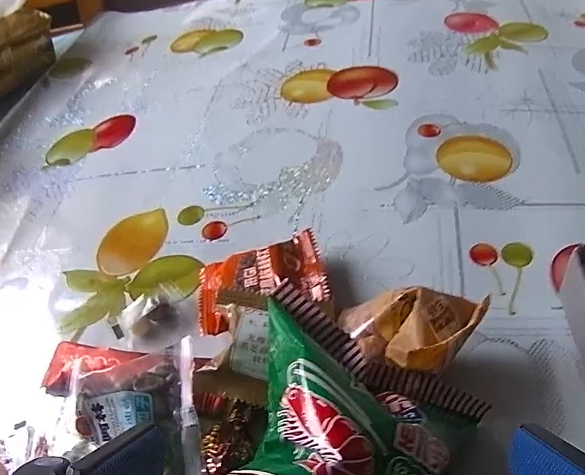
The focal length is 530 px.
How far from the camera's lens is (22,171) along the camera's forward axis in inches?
17.91

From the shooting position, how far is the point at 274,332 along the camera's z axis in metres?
0.214

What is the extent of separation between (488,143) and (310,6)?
0.315m

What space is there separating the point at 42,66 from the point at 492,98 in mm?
524

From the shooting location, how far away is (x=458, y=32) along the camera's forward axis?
1.601 feet

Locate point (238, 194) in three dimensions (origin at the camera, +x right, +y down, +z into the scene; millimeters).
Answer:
(-38, -30, 372)

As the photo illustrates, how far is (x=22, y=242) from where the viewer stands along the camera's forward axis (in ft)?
1.272

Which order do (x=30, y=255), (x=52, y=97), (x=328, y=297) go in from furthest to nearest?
(x=52, y=97), (x=30, y=255), (x=328, y=297)

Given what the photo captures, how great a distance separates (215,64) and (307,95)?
0.127 meters

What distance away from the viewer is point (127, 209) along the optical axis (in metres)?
0.386

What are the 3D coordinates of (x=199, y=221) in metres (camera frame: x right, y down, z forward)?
(-0.062, -0.011, 0.361)

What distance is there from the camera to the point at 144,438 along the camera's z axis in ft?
0.371

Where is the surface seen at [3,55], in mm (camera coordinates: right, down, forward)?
(-346, -224, 554)

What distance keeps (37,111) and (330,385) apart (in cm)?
49.0

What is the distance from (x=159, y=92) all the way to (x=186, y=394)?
0.351 meters

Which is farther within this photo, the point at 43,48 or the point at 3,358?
the point at 43,48

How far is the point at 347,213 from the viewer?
1.114 feet

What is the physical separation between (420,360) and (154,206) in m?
0.243

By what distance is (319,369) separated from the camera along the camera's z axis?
0.599 feet

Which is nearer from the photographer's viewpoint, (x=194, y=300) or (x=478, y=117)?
(x=194, y=300)

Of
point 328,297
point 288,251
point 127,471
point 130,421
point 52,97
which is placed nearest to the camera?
point 127,471

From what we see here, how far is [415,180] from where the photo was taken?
349mm

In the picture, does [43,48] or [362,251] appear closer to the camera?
[362,251]
